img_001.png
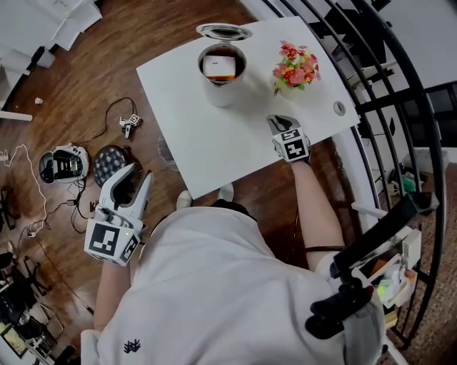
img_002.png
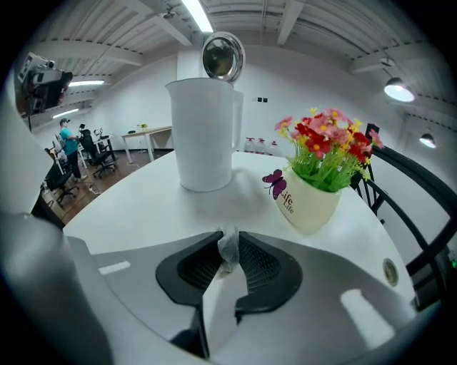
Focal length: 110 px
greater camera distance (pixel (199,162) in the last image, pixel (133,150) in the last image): pixel (133,150) in the last image
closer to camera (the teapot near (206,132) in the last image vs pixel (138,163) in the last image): the teapot near (206,132) in the last image
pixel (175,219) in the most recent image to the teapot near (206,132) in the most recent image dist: 0.2 m
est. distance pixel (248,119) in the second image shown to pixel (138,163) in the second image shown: 3.0 m
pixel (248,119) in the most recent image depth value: 2.3 m
